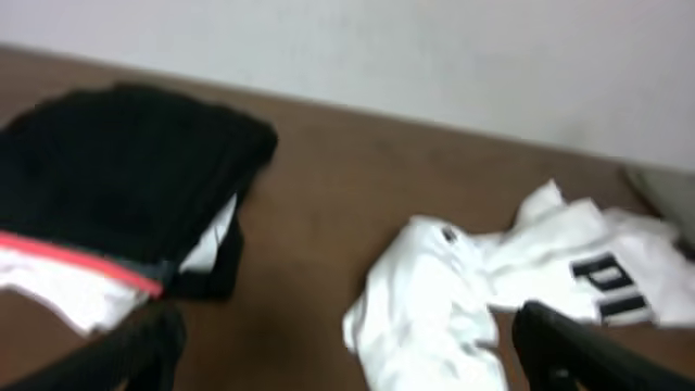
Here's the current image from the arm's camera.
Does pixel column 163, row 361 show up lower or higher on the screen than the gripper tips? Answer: lower
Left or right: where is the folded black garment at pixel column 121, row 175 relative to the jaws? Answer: left
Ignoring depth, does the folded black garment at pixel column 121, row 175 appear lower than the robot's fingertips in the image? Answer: no
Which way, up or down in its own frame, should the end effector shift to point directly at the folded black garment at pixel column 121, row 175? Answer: down
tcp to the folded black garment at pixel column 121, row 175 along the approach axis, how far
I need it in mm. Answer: 194
